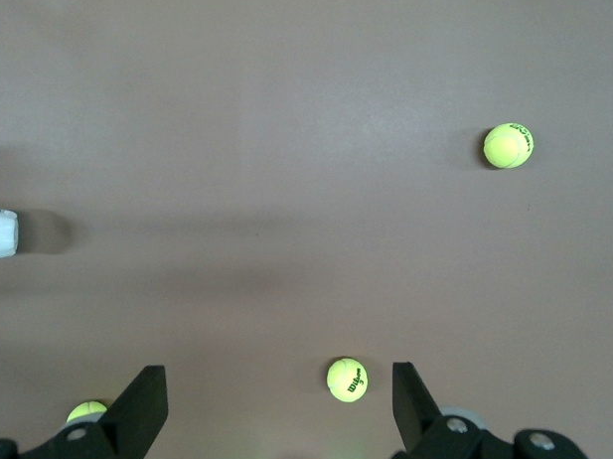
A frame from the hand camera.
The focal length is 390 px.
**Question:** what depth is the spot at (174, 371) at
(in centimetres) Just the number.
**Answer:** 69.5

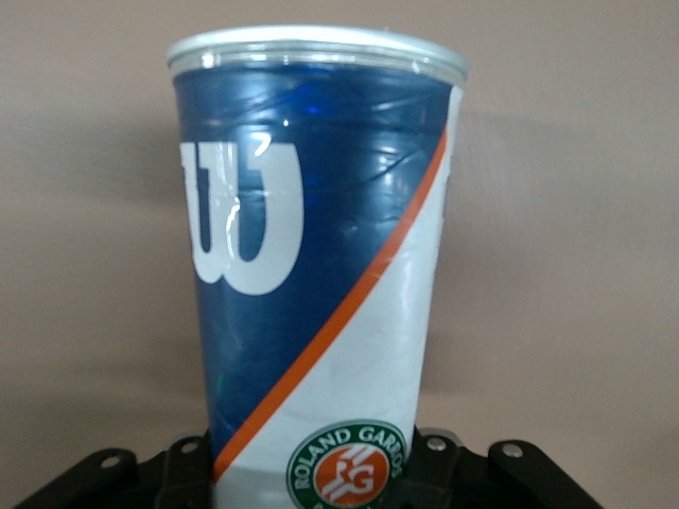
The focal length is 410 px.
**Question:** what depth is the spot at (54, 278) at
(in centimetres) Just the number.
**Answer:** 17.5

